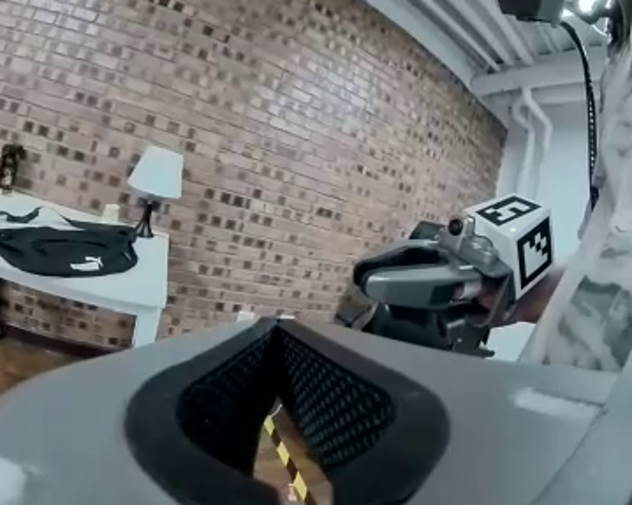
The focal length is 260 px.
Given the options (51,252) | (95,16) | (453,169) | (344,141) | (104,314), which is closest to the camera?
(51,252)

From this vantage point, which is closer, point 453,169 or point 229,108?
point 229,108

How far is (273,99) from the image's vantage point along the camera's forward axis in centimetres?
111.7

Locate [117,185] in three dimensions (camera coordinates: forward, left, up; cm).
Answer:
(90.2, 83.4, 25.2)

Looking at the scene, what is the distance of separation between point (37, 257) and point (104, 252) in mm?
186

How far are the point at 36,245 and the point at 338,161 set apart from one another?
134.5cm

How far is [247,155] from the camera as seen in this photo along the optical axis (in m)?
1.143

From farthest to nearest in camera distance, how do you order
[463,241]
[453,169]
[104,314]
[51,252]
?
[453,169], [104,314], [51,252], [463,241]

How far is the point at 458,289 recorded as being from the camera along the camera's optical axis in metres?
0.203

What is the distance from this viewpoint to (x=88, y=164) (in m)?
0.813

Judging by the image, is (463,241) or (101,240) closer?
(463,241)

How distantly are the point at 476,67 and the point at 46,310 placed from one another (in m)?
3.394

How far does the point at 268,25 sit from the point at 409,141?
1.120m

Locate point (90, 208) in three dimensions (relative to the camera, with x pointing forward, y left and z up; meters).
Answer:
(0.875, 0.947, 0.145)

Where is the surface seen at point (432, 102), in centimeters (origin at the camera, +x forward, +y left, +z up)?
(164.5, -86.0, 100.8)

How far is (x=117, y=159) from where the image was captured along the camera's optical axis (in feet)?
2.845

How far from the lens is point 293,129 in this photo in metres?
1.212

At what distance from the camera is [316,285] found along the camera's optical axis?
1.567 m

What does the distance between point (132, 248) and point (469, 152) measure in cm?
238.9

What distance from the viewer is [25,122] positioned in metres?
0.609

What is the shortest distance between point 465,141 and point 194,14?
2110mm

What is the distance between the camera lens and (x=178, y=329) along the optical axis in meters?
1.247
